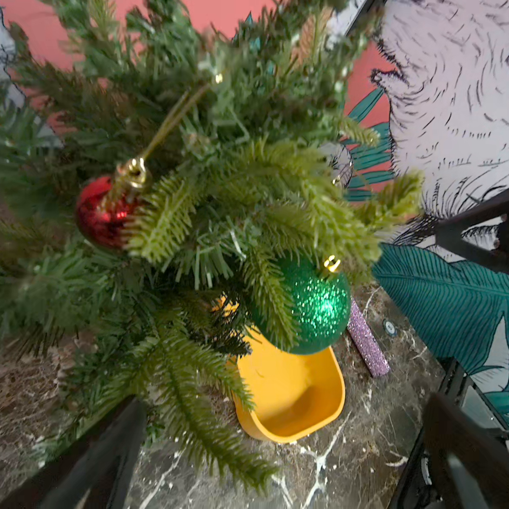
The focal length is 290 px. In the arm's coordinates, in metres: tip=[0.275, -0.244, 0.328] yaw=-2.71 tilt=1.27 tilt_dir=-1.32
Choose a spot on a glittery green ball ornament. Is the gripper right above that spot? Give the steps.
Glittery green ball ornament: pixel (321, 295)
Going straight down, the gripper lands at: (220, 442)
Gap right in the image ≈ 0.025 m
Gap up in the image ≈ 0.054 m
Image right, in the arm's axes = (cos(yaw), sin(yaw)) = (cos(-2.71), sin(-2.71)) = (-0.908, -0.418)
Image up, in the arm's axes = (-sin(yaw), cos(yaw)) = (0.418, -0.908)
Move = gap right · image right + gap up · image up = 0.025 · (-0.908, -0.418) + 0.054 · (0.418, -0.908) = (0.000, -0.059) m
Target = tip + move = (0.275, -0.244) + (0.000, -0.059) = (0.275, -0.303) m
Distance to move = √(0.000² + (-0.059)²) = 0.059 m
Lined up (within 0.02 m)? 0.059 ≥ 0.02, so no
